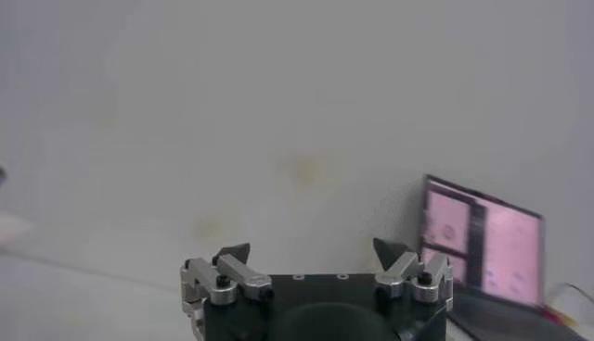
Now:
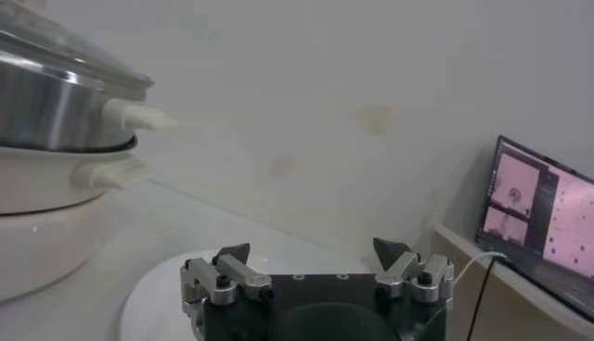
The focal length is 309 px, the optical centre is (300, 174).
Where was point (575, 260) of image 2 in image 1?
[514, 290]
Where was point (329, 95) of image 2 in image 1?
[251, 151]
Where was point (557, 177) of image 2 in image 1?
[486, 209]
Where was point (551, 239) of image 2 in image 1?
[489, 272]
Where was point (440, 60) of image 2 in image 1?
[360, 107]
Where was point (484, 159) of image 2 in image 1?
[417, 198]
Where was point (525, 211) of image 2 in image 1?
[460, 247]
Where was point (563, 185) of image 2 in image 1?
[493, 216]
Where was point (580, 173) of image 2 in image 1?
[508, 203]
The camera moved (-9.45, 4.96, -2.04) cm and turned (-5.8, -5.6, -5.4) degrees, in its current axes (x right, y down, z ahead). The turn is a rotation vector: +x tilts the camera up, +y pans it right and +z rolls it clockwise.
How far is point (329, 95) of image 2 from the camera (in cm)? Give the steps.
In image 1: (251, 151)
Lens distortion: small
Without the rotation = (251, 151) rotated by (5.8, 5.6, 5.4) degrees = (285, 116)
Disparity in x = 285 - 329 = -44 px
Pixels from centre = 285 - 300 = -15 px
Depth = (focal length * move right - pixels from centre * move ahead) / disparity = (309 * (-9.45) - (-15) * (-2.04)) / (-44) = (-2920.05 - 30.6) / (-44) = -2950.65 / (-44) = 67.1 cm
